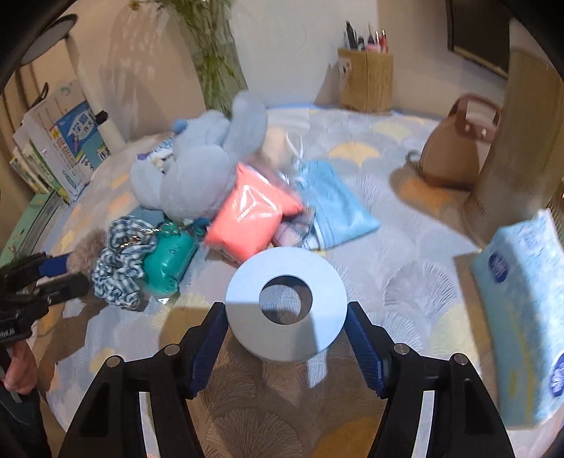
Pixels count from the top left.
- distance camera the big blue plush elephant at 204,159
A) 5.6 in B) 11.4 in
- A) 5.6 in
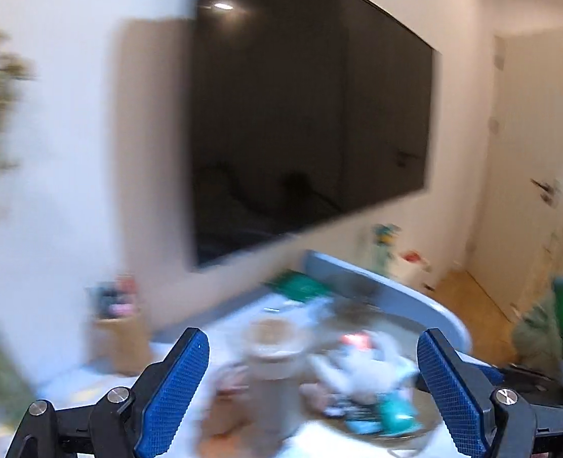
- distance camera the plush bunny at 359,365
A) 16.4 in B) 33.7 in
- A) 16.4 in
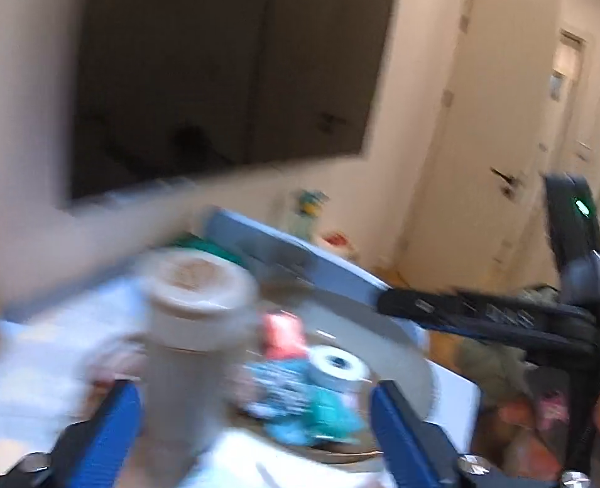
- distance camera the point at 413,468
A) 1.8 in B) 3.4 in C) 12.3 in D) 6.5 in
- B) 3.4 in
